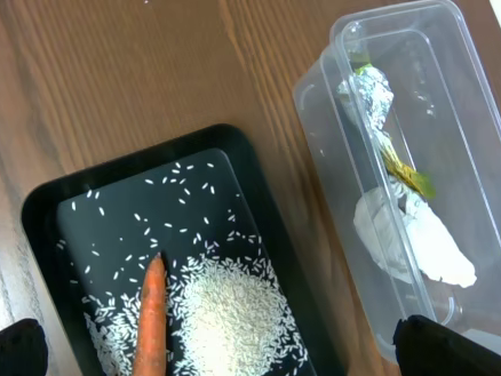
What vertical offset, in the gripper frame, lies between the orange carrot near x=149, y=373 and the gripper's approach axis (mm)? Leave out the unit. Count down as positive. +174
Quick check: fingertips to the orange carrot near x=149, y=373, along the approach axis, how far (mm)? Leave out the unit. 133
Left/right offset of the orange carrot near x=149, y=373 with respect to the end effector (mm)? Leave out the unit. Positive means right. -54
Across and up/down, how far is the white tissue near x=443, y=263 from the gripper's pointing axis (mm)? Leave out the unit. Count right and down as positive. +215, +132
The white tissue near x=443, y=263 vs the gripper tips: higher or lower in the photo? higher
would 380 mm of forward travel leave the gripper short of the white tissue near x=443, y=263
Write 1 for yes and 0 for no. 0
